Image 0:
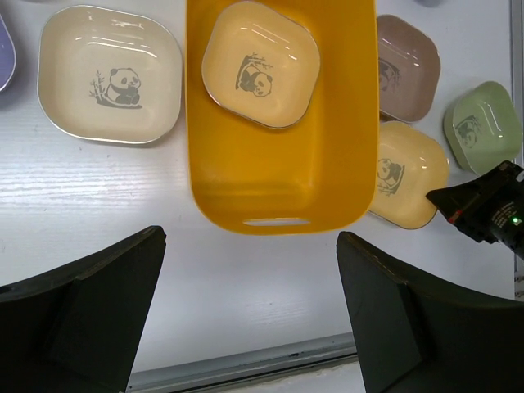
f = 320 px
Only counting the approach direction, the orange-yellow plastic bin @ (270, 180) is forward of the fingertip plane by 21.6 centimetres.
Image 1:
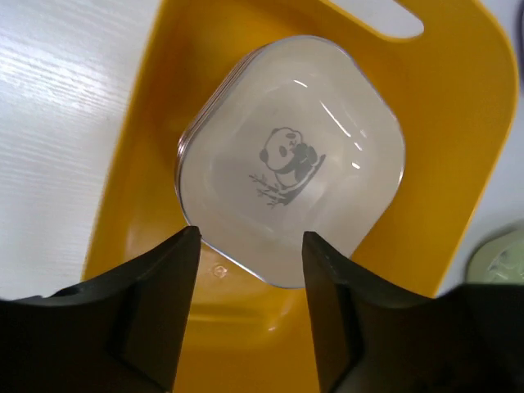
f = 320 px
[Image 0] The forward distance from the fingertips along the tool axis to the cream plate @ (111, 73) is 26.8 centimetres.
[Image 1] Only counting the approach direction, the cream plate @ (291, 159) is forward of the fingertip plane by 9.4 centimetres.
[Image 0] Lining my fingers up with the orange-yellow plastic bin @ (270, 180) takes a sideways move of 1.6 centimetres right.
